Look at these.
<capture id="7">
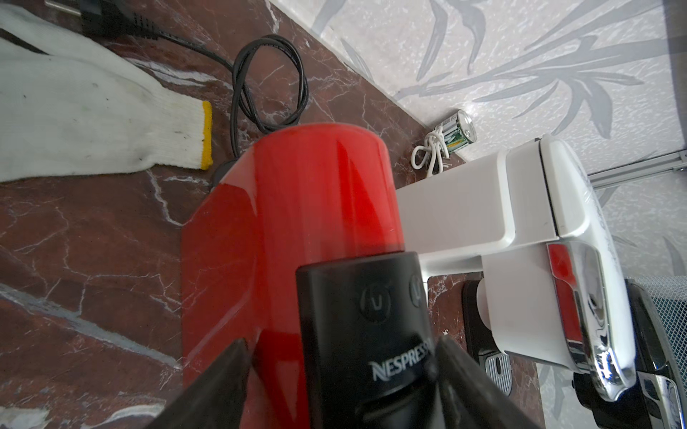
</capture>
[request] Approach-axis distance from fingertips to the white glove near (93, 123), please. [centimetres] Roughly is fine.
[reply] 14 cm
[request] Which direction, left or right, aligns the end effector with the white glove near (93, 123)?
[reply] left
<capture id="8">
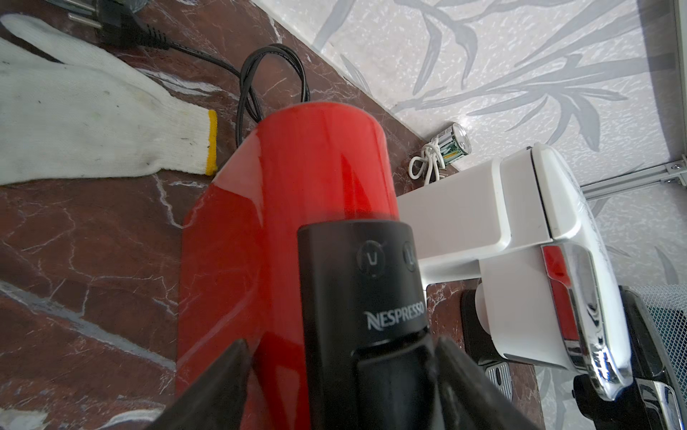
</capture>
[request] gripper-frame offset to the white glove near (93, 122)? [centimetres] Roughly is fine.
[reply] 21 cm to the left, 6 cm up and 15 cm forward
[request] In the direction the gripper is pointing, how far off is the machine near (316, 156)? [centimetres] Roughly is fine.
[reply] 3 cm
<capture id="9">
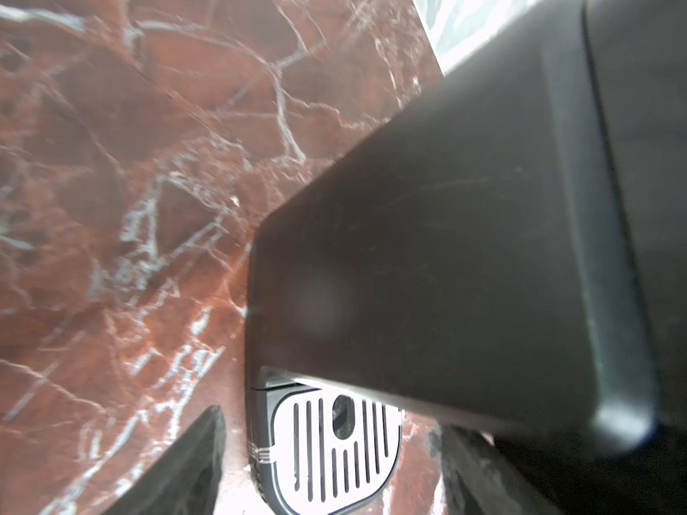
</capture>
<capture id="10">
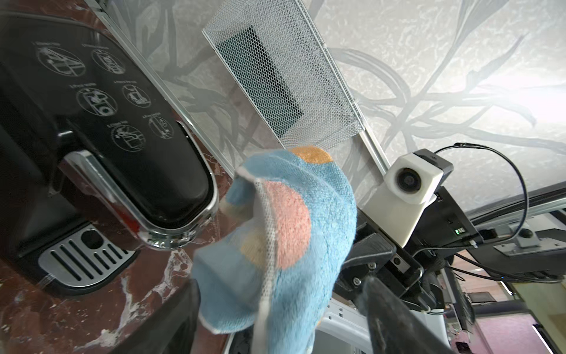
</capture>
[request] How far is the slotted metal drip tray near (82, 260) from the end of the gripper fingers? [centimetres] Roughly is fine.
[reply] 32 cm
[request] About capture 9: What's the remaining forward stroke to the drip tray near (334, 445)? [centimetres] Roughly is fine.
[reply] 4 cm
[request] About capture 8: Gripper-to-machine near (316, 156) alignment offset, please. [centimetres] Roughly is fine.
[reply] 1 cm to the left and 6 cm up
